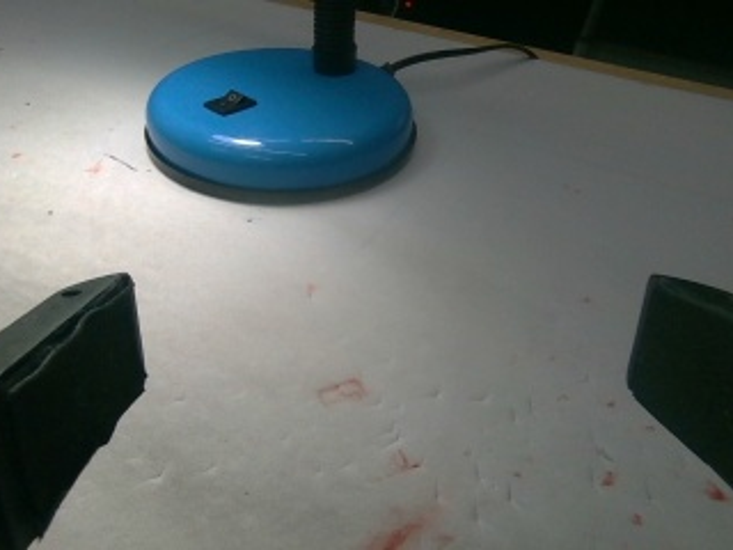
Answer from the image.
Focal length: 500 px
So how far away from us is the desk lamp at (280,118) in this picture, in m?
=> 0.229 m.
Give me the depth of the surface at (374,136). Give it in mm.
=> 229 mm.
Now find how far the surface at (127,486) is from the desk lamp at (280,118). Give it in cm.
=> 16.6 cm.
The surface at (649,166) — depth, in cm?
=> 27.4 cm.
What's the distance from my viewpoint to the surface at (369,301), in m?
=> 0.180 m.
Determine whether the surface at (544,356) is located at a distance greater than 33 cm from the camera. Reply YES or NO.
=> NO.
